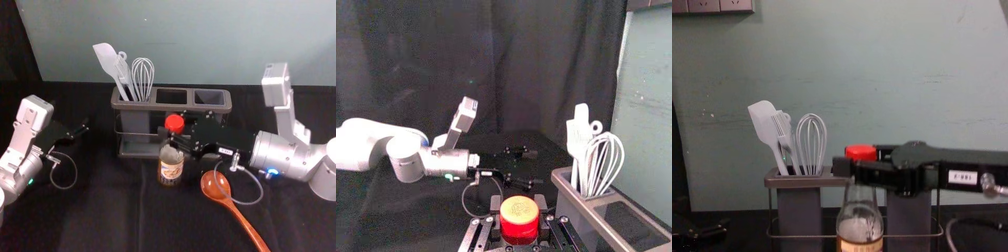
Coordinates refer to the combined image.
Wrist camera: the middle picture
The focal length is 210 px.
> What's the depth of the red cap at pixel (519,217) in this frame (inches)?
5.1 in
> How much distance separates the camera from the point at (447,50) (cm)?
70.4 cm
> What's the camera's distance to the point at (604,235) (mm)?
218 mm
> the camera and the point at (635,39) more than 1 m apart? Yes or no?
No
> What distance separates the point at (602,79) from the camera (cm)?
82.3 cm
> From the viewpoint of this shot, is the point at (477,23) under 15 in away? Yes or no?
No
